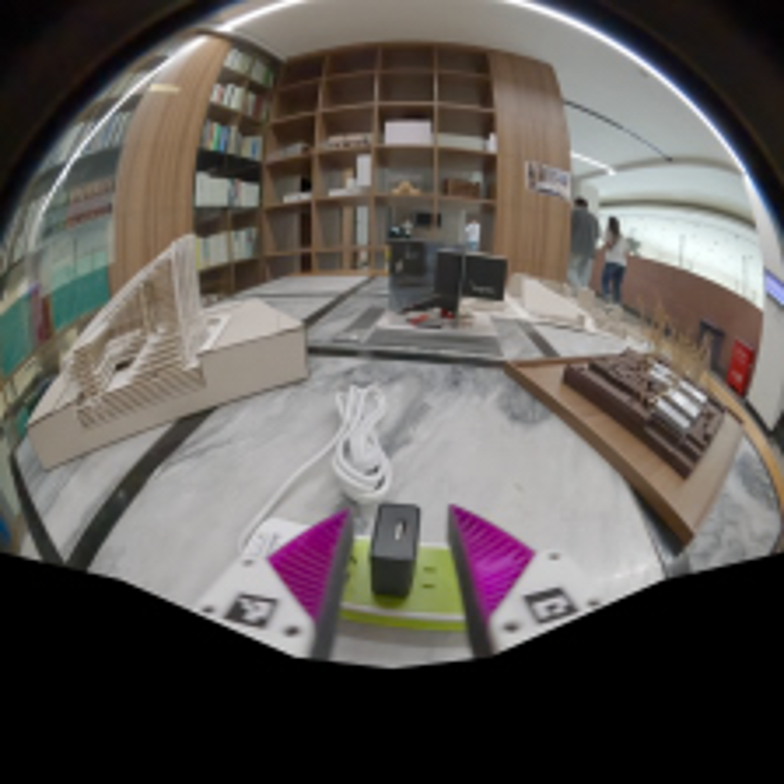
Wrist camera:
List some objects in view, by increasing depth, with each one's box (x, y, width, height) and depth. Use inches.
black box: [371, 504, 49, 94], 5.6 in
green power strip: [340, 539, 126, 91], 6.3 in
coiled white cable: [238, 385, 154, 168], 10.3 in
black box: [462, 252, 46, 49], 24.2 in
white architectural model: [508, 273, 87, 59], 39.0 in

